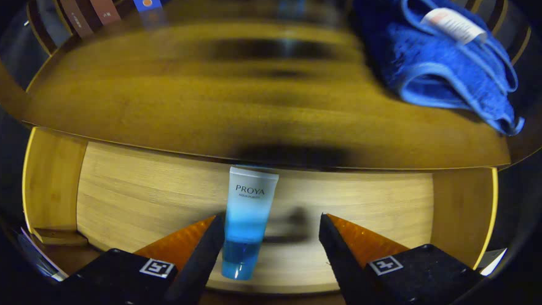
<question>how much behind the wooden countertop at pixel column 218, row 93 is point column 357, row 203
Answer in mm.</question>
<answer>83 mm.</answer>
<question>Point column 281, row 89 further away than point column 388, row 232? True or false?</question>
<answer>False.</answer>
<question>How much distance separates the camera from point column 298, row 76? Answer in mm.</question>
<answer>106 mm.</answer>
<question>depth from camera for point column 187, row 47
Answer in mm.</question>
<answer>115 mm.</answer>
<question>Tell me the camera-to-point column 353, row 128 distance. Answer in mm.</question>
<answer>94 mm.</answer>
